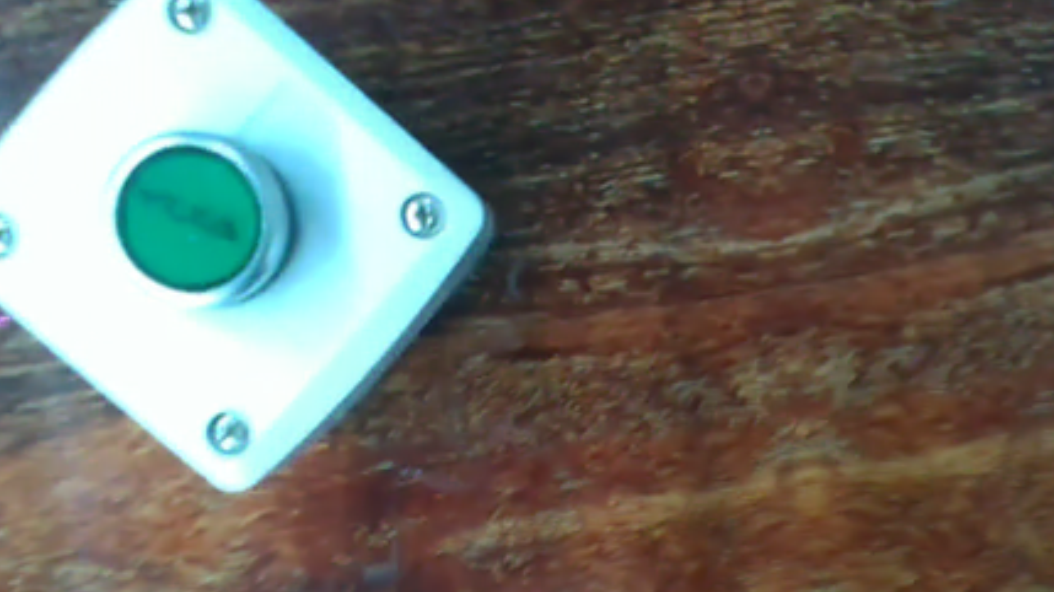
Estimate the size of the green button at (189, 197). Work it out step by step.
Actual size ~ 2.3 cm
Edge pixels: (189, 146), (189, 291)
Size in the image = 291 - 146 = 145 px
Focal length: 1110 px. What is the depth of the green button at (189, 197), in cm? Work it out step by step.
Depth = focal length * actual size / size in the image = 1110 * 2.3 / 145 = 17.6 cm
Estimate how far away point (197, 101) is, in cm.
19.1
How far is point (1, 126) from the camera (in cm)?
26.0
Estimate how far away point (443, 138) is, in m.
0.268
